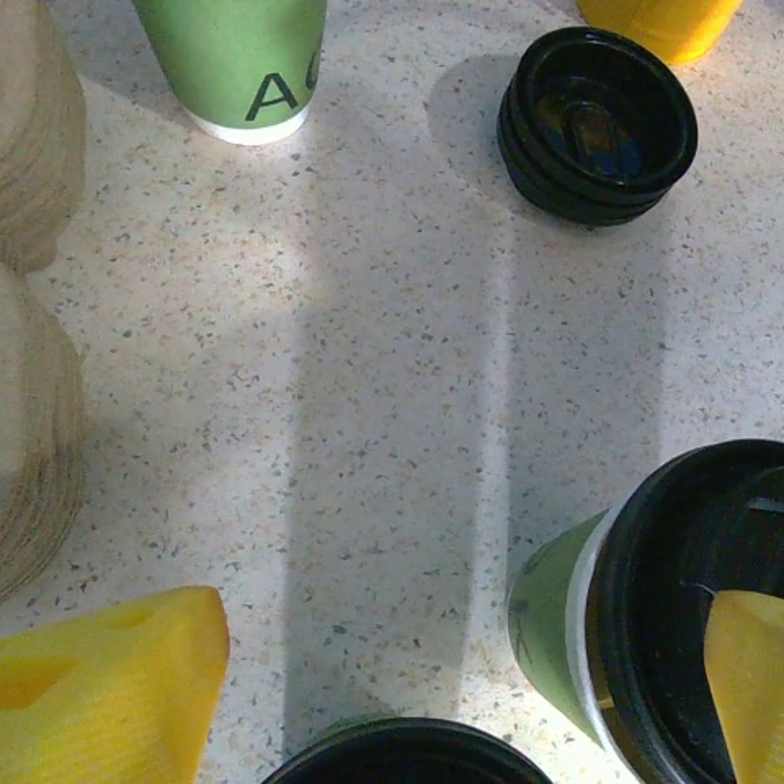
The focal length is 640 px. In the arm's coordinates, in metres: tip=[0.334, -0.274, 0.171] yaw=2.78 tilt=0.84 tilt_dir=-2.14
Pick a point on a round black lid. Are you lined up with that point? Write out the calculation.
Round black lid: at (392, 750)
Going straight down, the gripper lands at: (372, 622)
Error right in the image: about -0.005 m (as if seen from straight overhead; perspective puts the point's pixel right of the landing spot)
Error up in the image: about -0.024 m
Image right, in the arm's axes = (cos(yaw), sin(yaw)) = (cos(2.78), sin(2.78)) = (-0.935, 0.354)
Image up, in the arm's axes = (-sin(yaw), cos(yaw)) = (-0.354, -0.935)
Move = error right * image right + error up * image up = -0.005 * (-0.935, 0.354) + (-0.024) * (-0.354, -0.935) = (0.013, 0.021) m
New position = tip + move = (0.334, -0.274) + (0.013, 0.021) = (0.347, -0.253) m
Length of the move = sqrt(0.013^2 + 0.021^2) = 0.025 m
Lined up (within 0.02 m)? 0.025 >= 0.02, so no
